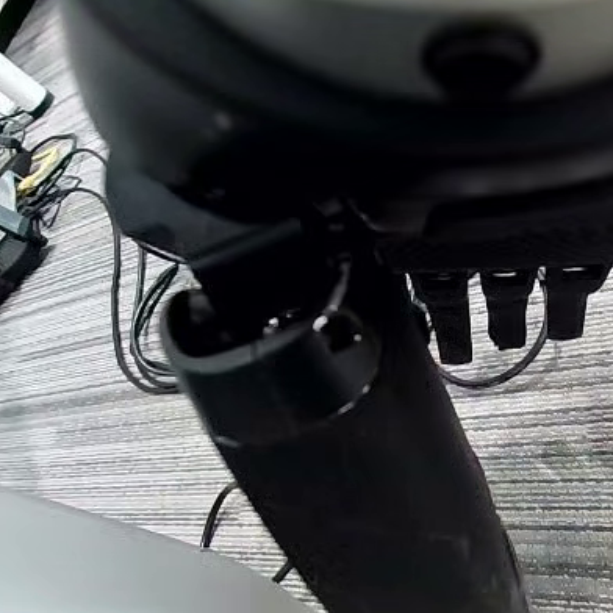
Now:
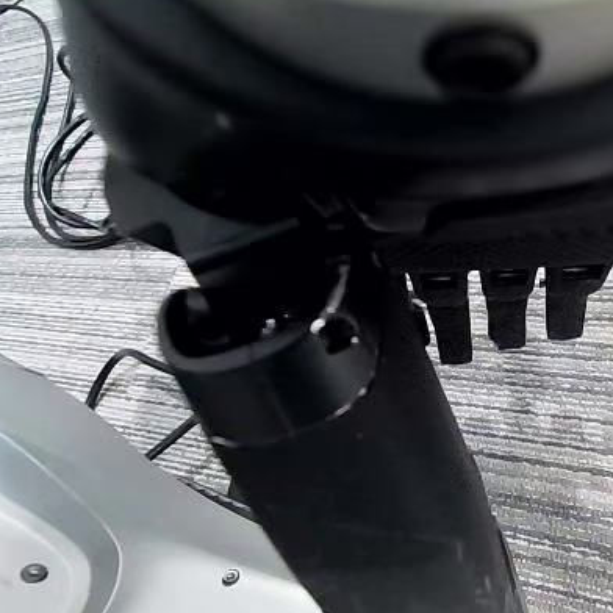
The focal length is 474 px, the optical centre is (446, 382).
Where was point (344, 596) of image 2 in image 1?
on the gripper
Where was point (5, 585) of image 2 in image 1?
out of view
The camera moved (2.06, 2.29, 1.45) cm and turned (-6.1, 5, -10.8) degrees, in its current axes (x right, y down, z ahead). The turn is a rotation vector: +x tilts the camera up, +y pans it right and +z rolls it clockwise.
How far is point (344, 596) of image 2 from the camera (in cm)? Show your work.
Same point in image 1: it moves with the camera, so can't triangulate
Estimated depth ≈ 7.9 cm
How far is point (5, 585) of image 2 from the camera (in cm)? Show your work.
Same point in image 1: out of view, so can't triangulate
Estimated depth ≈ 10.0 cm
